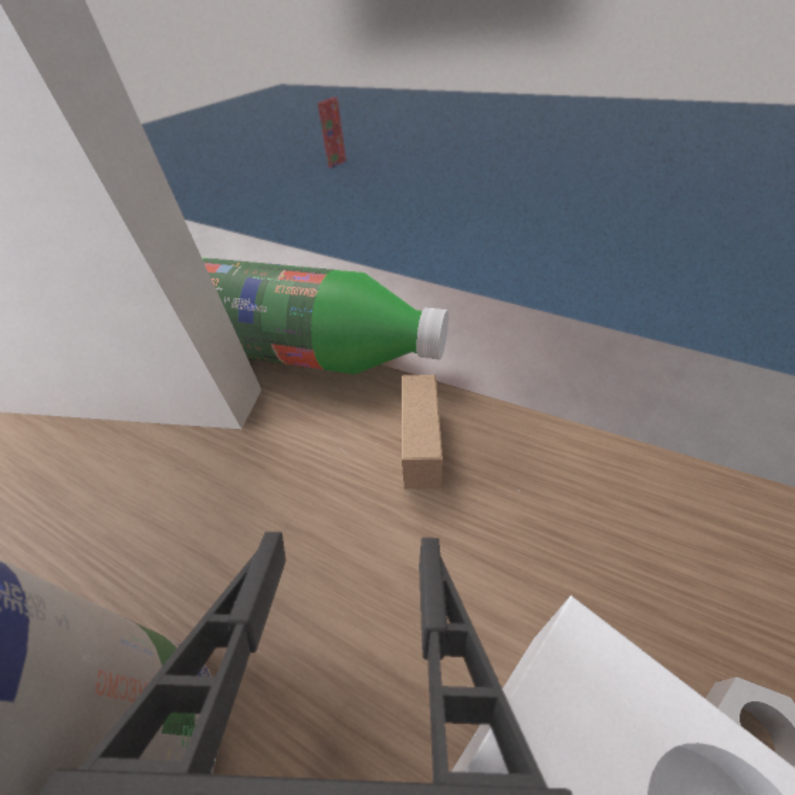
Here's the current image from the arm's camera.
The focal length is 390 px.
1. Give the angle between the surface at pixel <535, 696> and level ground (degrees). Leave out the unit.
0
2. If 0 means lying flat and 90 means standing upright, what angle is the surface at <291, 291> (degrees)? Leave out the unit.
25
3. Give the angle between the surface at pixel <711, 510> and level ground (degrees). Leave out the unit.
0
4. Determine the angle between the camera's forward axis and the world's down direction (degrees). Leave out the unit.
43
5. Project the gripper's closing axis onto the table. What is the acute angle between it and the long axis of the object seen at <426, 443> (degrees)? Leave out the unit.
89
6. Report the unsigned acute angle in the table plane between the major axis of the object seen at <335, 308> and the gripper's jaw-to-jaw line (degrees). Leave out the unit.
14
